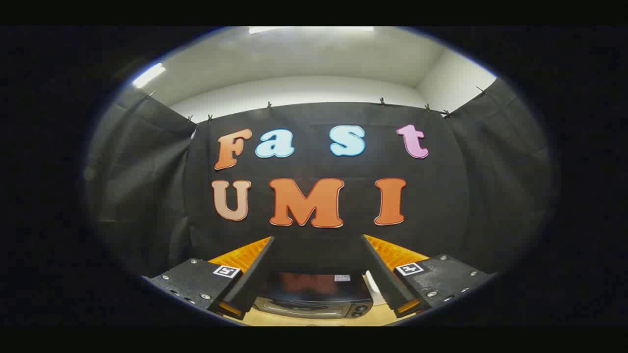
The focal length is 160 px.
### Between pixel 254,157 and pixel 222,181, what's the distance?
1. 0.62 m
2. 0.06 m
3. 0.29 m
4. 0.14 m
3

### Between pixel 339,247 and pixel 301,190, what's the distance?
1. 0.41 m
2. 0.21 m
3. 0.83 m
1

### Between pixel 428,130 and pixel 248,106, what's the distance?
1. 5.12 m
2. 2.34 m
2

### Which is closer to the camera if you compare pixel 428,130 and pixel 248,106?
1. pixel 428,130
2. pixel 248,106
1

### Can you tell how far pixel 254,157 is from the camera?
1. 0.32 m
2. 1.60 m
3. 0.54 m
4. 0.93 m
4

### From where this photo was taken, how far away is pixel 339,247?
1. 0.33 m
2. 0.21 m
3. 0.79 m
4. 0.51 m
3

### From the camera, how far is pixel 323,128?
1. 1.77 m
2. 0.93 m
2

